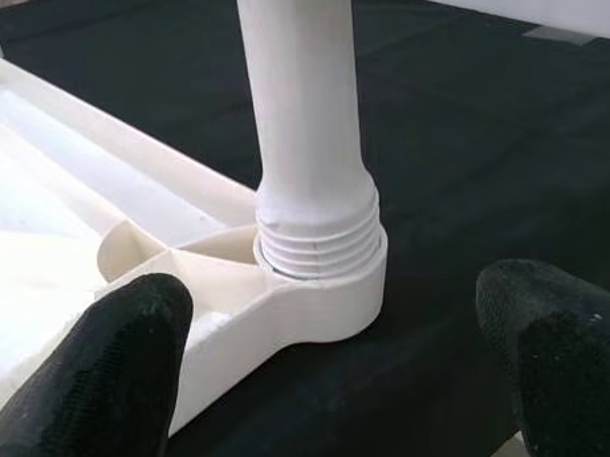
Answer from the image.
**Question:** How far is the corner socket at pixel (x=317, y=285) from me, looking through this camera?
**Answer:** Looking through the camera, the corner socket at pixel (x=317, y=285) is about 19.9 cm away.

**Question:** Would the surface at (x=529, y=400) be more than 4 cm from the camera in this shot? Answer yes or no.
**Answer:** Yes

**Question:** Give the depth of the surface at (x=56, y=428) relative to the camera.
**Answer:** From the lens, the surface at (x=56, y=428) is about 6.0 cm away.

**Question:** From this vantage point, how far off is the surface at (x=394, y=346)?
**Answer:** The surface at (x=394, y=346) appears at a camera distance of 22.7 cm.

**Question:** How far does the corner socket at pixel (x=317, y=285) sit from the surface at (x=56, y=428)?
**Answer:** Taking depth into account, the surface at (x=56, y=428) and the corner socket at pixel (x=317, y=285) are 14.2 cm apart.

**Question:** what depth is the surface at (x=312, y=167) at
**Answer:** The camera sees the surface at (x=312, y=167) at a depth of 18.2 cm.

